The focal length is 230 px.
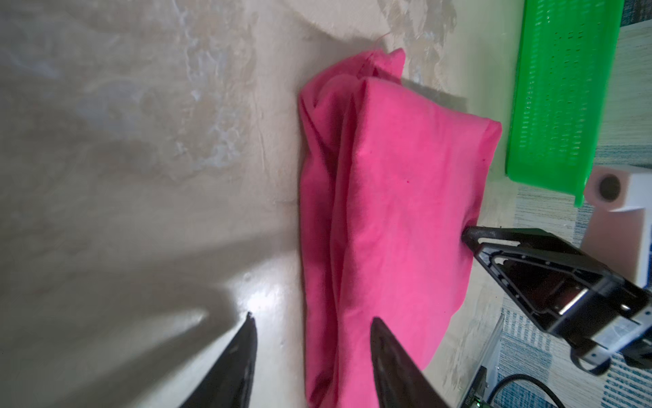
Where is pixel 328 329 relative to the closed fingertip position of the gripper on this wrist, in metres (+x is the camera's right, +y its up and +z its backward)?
(0.009, -0.017, -0.031)

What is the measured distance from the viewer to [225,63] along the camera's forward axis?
0.086 meters

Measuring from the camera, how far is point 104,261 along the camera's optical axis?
7.1cm

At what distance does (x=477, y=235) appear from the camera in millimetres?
236

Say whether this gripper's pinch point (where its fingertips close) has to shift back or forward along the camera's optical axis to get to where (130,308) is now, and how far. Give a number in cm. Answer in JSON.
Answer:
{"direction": "back", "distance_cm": 1.7}

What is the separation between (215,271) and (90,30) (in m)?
0.081

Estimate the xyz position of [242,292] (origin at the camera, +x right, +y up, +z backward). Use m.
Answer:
(-0.032, -0.040, -0.103)

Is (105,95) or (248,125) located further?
(248,125)

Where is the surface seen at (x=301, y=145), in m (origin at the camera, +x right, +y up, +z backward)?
(-0.007, 0.024, -0.113)

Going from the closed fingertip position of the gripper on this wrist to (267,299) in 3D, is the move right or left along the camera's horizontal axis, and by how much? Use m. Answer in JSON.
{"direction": "left", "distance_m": 0.022}

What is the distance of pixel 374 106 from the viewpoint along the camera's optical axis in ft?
0.325

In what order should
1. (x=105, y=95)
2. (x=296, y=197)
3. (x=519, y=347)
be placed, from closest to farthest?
(x=105, y=95) < (x=296, y=197) < (x=519, y=347)

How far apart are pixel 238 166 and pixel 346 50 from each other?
85 mm

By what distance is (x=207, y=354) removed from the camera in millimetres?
96

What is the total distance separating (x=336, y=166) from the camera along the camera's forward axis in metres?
0.111

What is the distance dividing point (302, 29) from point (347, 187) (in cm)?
7.1

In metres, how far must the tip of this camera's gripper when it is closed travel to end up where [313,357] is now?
0.047

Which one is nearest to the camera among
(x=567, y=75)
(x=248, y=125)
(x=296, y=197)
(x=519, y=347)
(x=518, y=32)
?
(x=248, y=125)

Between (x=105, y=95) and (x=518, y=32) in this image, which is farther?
(x=518, y=32)

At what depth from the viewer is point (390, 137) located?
0.367 ft

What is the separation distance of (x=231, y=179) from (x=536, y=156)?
0.488 meters

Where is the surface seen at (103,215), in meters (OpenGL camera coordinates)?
(-0.064, -0.005, -0.070)

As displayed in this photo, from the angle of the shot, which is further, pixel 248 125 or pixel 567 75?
pixel 567 75

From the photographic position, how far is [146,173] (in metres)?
0.075

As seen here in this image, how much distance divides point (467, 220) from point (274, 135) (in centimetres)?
23.3

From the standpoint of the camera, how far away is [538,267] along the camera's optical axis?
0.680 ft

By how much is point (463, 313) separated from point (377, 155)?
352 millimetres
